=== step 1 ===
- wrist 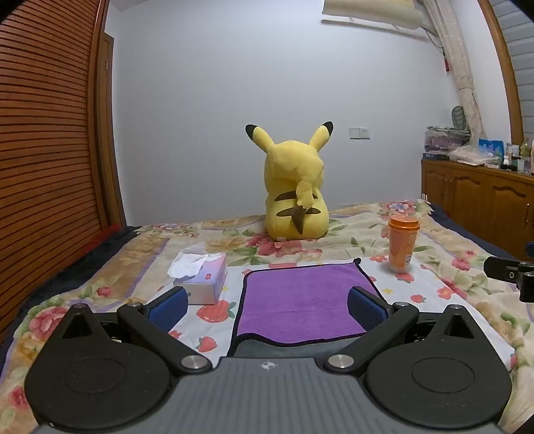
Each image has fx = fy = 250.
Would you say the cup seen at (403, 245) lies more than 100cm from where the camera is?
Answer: No
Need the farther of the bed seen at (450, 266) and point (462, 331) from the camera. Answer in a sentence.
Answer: The bed seen at (450, 266) lies farther out.
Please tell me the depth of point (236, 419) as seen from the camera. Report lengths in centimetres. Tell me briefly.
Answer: Somewhere near 4.1cm.
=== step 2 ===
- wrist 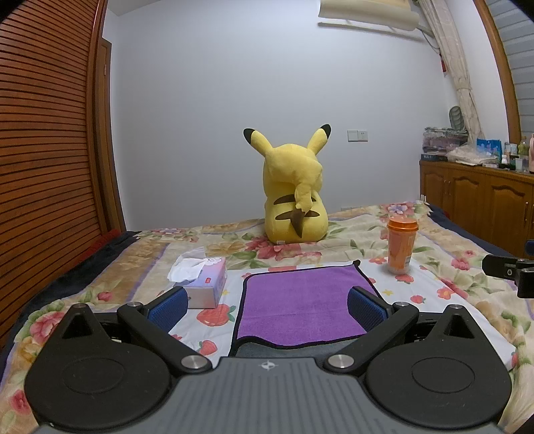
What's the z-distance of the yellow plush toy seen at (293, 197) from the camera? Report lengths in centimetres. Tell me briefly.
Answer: 83.3cm from the camera.
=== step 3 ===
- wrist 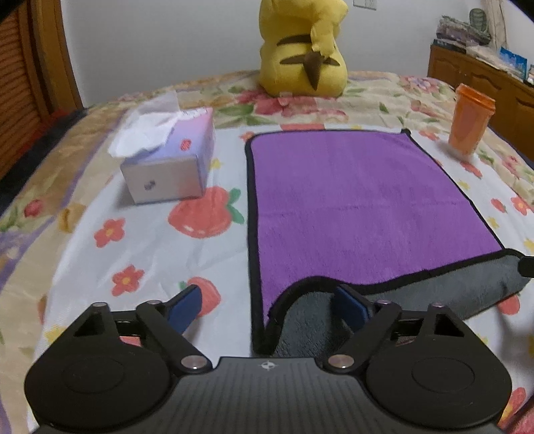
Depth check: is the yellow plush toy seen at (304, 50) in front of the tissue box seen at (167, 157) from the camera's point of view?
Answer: No
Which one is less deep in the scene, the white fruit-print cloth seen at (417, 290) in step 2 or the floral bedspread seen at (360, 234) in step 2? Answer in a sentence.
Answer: I'd say the white fruit-print cloth.
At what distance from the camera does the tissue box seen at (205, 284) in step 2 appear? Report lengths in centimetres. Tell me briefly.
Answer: Approximately 47.6cm.
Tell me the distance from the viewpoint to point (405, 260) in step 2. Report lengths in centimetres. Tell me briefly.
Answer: 53.0cm.
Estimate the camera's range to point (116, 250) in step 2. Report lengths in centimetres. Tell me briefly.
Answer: About 77.7cm from the camera.
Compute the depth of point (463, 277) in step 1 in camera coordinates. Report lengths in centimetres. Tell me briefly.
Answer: Around 48.9cm.
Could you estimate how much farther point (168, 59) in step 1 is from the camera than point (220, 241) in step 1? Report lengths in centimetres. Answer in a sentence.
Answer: The gap is 54.1cm.
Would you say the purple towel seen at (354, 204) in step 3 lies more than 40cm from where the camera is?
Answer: No
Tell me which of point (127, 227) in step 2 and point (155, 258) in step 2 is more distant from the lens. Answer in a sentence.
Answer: Point (127, 227) in step 2 is the farther one.
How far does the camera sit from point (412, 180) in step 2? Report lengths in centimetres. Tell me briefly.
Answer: Depth: 180.3cm.
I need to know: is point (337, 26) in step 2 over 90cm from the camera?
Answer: Yes
